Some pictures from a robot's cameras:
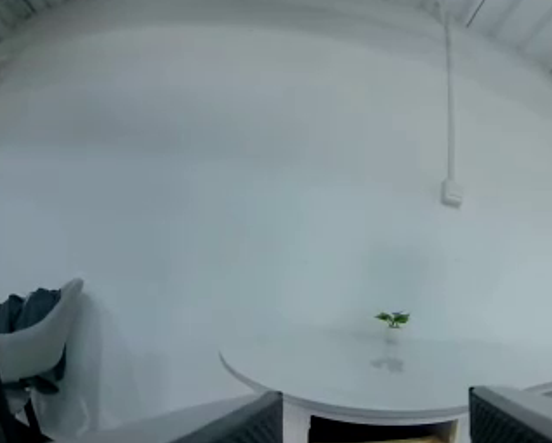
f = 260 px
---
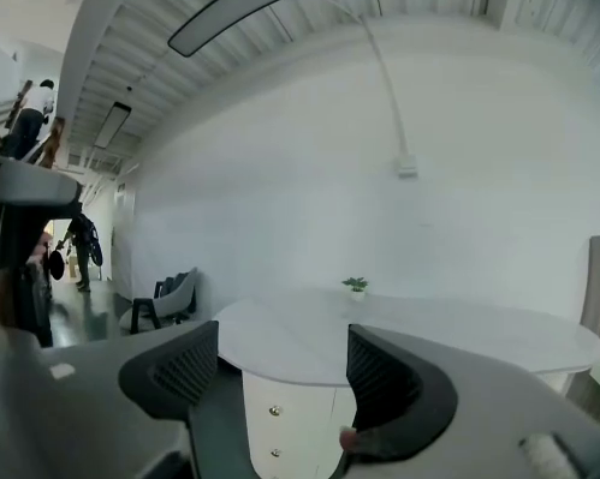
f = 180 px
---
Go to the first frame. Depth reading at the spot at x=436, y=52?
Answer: 104.3 cm
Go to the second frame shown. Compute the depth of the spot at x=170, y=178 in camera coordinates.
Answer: 139.5 cm
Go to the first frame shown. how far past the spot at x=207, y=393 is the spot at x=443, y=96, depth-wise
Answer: 21.4 cm
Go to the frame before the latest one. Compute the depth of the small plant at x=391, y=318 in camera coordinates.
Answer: 65.1 cm
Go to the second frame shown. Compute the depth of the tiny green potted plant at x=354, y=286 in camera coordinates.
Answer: 68.6 cm
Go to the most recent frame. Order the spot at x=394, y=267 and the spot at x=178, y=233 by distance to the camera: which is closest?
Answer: the spot at x=394, y=267
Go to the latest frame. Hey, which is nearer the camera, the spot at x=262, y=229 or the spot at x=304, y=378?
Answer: the spot at x=304, y=378
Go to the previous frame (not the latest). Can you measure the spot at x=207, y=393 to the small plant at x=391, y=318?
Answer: 61.5 cm
